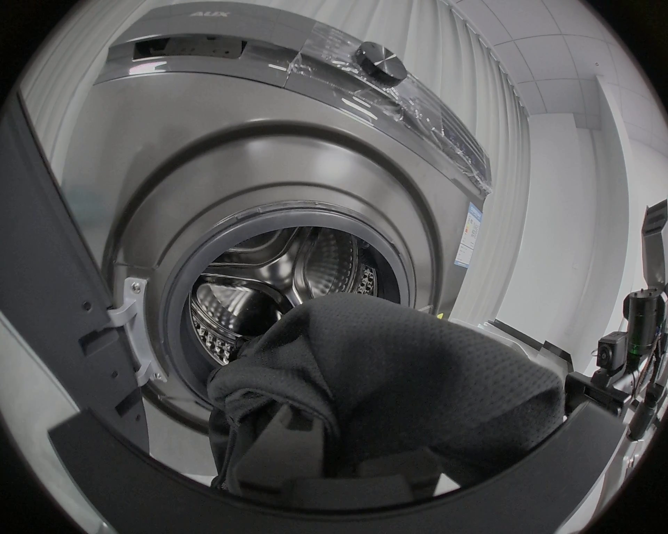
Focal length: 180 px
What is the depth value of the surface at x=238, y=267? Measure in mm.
418
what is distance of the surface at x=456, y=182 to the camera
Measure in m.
0.222
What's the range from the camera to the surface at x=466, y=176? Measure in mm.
226
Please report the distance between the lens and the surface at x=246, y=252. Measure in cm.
41.1
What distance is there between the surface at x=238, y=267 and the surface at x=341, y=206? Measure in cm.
35.0
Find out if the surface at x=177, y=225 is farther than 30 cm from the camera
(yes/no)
No
